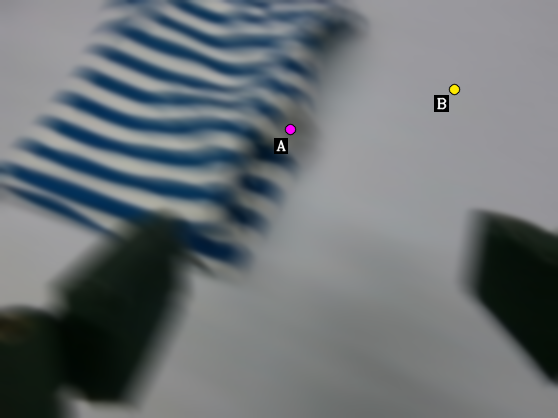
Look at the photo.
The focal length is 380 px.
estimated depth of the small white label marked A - 20 cm.
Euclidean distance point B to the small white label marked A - 11 cm.
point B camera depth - 23 cm.
